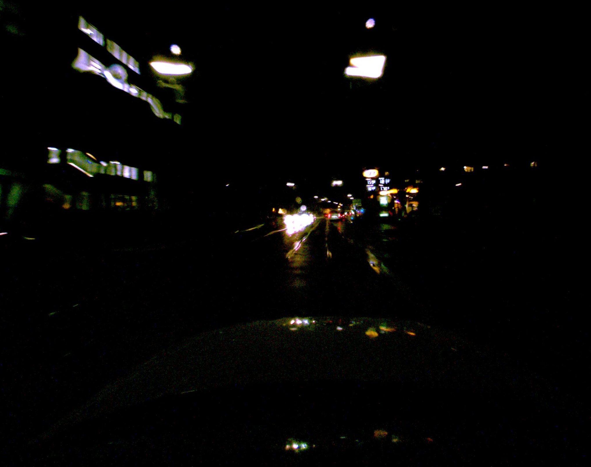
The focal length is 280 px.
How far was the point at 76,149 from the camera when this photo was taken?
25720 millimetres

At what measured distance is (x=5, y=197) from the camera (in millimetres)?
21559

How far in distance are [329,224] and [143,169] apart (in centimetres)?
2891

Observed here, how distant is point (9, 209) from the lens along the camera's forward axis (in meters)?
21.6

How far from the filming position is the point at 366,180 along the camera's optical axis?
42.7m

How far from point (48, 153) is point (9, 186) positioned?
11.3 ft

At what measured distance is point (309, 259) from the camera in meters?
9.45

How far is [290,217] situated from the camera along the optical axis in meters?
50.3

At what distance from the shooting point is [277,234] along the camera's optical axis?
20.7 metres

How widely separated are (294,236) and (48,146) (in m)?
20.7

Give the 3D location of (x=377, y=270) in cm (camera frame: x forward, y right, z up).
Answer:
(746, 225, -99)

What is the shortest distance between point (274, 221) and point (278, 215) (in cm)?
178

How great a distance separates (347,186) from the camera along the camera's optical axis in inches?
2343

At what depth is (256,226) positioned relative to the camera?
1455 inches

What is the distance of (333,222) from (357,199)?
13080mm

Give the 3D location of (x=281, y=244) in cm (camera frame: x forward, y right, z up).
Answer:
(1446, -65, -52)

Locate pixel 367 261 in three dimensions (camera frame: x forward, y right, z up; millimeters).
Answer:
(8873, 2351, -878)
